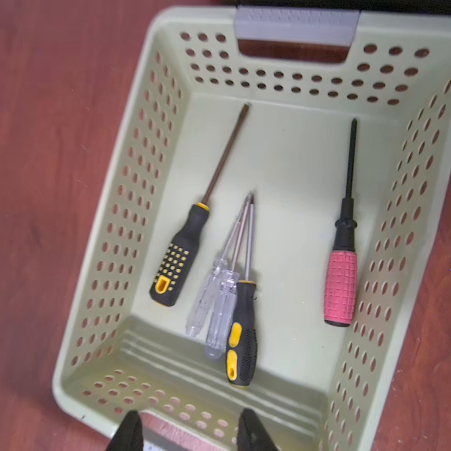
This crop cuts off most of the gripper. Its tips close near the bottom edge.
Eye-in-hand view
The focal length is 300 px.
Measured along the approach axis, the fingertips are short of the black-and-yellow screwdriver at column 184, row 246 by 18.3 centimetres.
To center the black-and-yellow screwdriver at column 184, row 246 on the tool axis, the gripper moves 1.3 centimetres left and 2.0 centimetres down.
